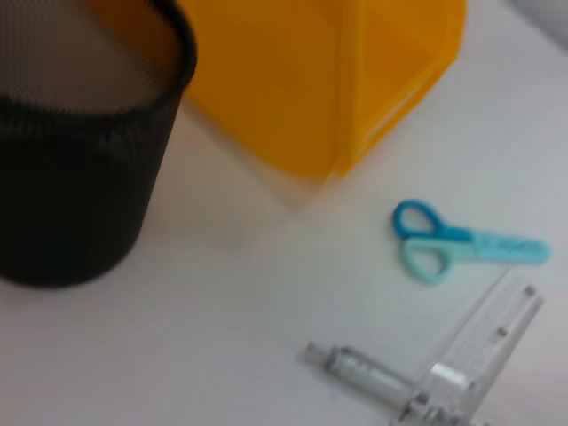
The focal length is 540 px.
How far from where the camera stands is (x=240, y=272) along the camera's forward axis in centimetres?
27.1

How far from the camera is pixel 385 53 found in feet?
1.147

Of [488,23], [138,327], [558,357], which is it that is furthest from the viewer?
[488,23]

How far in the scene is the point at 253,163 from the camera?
0.314m

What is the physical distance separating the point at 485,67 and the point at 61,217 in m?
0.403

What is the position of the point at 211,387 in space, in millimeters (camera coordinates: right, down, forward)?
(-28, 74, 234)

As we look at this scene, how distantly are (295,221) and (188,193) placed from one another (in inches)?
2.42

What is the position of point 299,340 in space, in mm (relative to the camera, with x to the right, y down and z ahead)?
(10, 61, 262)

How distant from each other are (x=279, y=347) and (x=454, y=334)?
0.105 metres

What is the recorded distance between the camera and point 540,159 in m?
0.431

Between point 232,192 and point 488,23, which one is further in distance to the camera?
point 488,23

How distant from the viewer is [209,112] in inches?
12.46

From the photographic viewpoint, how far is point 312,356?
259 millimetres

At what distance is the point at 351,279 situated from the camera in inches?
11.60

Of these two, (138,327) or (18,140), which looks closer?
(18,140)

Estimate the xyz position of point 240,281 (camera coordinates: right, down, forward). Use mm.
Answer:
(-18, 33, 267)

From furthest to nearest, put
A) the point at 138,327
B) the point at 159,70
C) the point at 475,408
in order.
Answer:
the point at 475,408, the point at 138,327, the point at 159,70

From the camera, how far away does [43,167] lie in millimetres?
173

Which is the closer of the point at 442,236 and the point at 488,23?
the point at 442,236

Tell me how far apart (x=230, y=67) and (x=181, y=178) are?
0.064m

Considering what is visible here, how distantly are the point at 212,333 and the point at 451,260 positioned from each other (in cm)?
15.5

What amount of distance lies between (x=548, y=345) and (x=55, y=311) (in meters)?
0.272

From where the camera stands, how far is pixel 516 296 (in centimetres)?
33.2
